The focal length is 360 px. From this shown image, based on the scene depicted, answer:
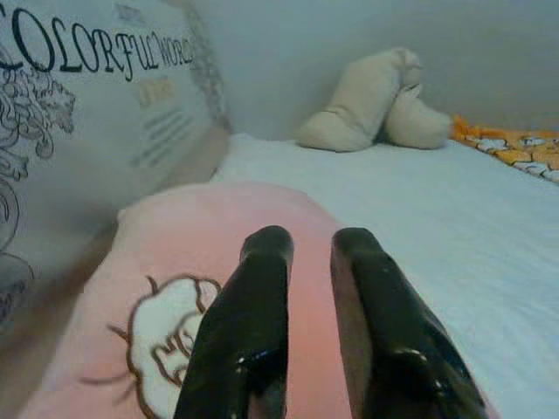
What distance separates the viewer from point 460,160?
3.198 ft

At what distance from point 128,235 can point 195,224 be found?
0.169 ft

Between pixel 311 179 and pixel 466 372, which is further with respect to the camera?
pixel 311 179

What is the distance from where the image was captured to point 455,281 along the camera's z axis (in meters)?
0.468

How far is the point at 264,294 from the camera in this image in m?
0.067

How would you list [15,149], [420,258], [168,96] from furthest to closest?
[168,96], [420,258], [15,149]

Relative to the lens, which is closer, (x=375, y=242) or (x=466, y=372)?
(x=466, y=372)

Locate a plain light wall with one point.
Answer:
(350, 52)

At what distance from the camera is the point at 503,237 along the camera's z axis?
581 millimetres

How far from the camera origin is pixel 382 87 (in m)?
1.068

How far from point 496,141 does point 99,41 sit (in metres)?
1.157

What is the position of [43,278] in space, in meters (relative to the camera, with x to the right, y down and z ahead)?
(-0.223, 0.065, 0.331)

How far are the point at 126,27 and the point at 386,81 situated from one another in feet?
2.482

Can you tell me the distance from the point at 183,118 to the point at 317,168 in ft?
1.142

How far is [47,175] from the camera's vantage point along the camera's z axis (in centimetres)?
34.8

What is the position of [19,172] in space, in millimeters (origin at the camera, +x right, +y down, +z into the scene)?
(-233, -34, 315)

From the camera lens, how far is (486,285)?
1.508 ft

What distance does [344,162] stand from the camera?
0.956 m
